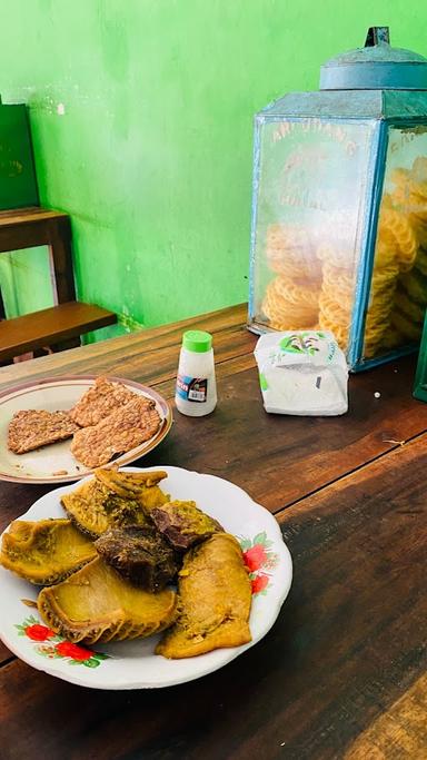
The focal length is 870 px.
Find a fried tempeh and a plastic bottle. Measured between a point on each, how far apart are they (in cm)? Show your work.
Fried tempeh: pixel (117, 433), depth: about 84.8 cm
Plastic bottle: pixel (196, 375), depth: about 90.0 cm
Offset across the image: about 9.5 cm
Depth offset = 90.0 - 84.8 = 5.2 cm
Distance = sqrt(offset across the image^2 + depth offset^2) = sqrt(9.5^2 + 5.2^2) = 10.8 cm
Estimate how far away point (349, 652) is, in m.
0.642
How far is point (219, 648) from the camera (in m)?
0.606
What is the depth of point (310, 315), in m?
1.031
